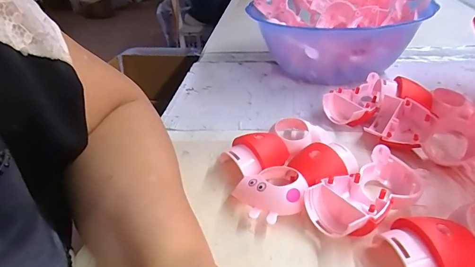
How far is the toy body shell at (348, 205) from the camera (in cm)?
24.9
